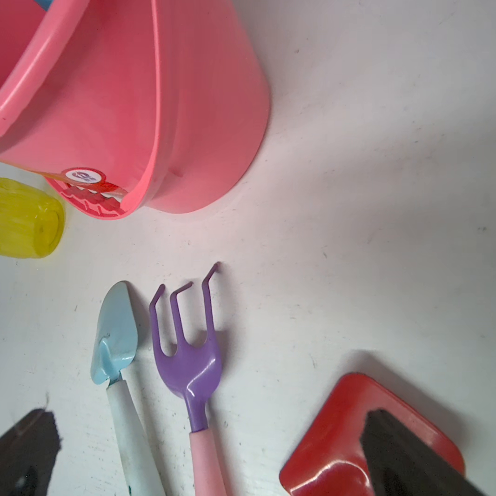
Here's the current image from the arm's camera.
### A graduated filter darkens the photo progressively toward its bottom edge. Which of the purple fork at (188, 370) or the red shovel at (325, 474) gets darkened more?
The red shovel.

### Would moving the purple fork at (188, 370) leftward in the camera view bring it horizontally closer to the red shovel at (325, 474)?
No.

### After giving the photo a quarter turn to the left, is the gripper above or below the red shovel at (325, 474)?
Below.

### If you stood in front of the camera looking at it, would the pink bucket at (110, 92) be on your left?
No.

